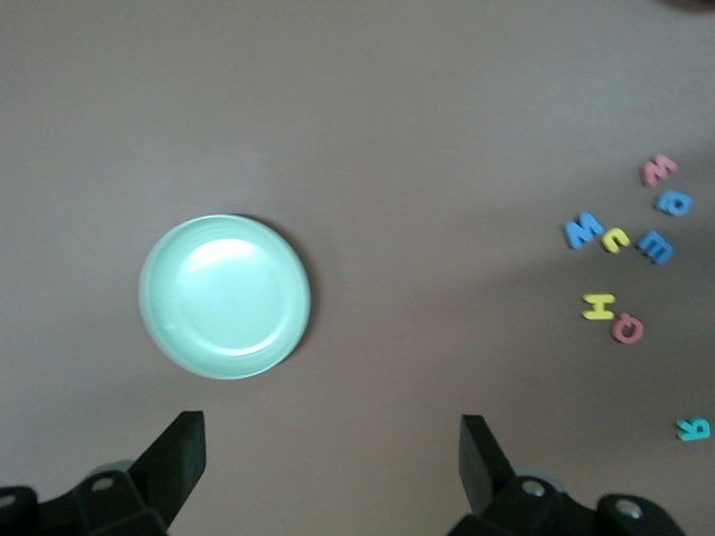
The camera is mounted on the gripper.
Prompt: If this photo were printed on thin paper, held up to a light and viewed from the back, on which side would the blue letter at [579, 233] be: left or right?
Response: left

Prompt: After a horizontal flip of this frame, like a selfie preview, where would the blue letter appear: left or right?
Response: left

